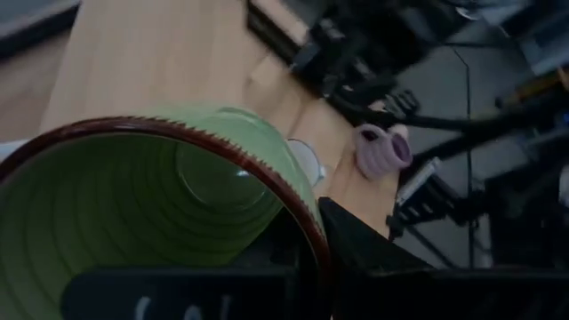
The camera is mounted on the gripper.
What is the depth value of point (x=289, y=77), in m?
Estimated at 0.68 m.
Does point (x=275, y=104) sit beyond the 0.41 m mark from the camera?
Yes
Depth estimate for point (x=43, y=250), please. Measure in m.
Maybe 0.11 m.
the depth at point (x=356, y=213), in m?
Roughly 0.64 m.
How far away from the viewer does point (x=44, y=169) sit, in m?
About 0.09 m from the camera.
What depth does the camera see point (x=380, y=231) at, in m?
Maybe 0.67 m.
